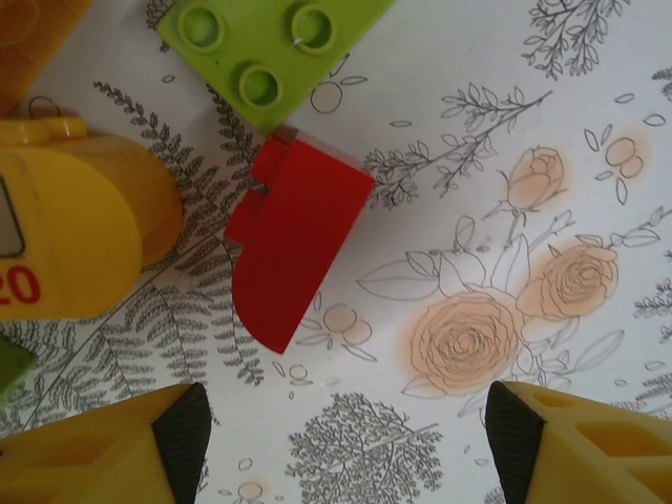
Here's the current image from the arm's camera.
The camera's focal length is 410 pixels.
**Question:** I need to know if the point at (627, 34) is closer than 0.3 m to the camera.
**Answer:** Yep.

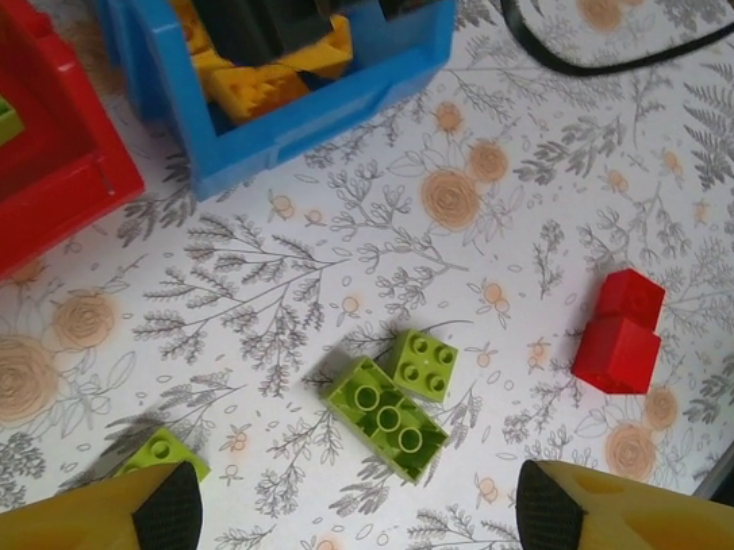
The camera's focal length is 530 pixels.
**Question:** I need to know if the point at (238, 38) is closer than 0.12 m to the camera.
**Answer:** Nope.

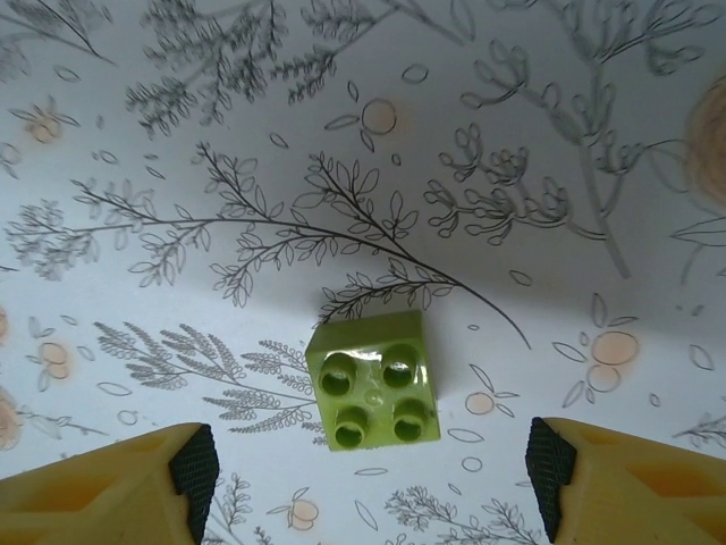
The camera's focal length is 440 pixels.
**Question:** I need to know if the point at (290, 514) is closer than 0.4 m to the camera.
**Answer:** Yep.

